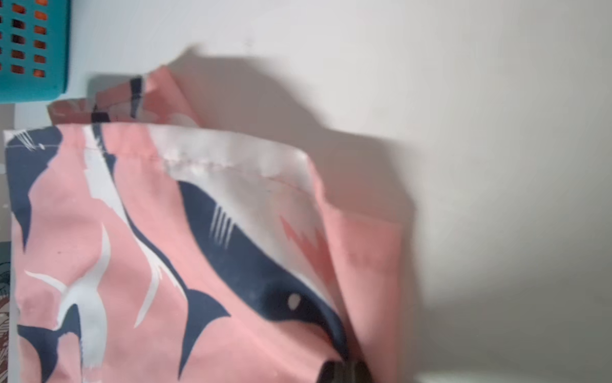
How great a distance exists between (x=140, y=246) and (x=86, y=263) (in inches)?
3.18

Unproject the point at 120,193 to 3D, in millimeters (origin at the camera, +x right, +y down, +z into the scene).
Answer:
(-82, 1, 164)

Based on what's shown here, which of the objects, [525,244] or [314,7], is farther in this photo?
[314,7]

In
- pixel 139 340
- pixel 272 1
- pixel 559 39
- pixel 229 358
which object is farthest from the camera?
pixel 139 340

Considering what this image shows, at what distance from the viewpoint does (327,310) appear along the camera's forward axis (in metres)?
0.098

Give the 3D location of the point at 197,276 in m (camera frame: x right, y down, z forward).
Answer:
(-0.040, 0.030, 0.136)

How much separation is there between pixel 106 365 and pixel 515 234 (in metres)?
0.216

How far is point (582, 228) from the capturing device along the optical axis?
59mm

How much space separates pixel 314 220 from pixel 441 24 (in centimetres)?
5.8

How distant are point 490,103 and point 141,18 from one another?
7.72 inches

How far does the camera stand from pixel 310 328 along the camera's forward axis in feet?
0.339

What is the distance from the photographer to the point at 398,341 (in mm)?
90

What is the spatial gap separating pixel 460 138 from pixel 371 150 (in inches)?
0.92

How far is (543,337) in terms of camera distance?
0.217 feet

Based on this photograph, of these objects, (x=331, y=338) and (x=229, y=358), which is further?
(x=229, y=358)

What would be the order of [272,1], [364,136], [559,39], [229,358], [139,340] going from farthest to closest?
[139,340], [229,358], [272,1], [364,136], [559,39]

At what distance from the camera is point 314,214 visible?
4.01 inches

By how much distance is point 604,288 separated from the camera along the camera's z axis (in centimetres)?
5.8

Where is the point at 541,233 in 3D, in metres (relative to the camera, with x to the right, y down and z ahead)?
(0.047, 0.008, 0.064)

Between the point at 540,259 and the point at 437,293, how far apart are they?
0.025 m

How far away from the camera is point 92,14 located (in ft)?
0.881

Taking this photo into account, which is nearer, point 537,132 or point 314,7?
point 537,132

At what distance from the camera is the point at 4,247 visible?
1.979 feet
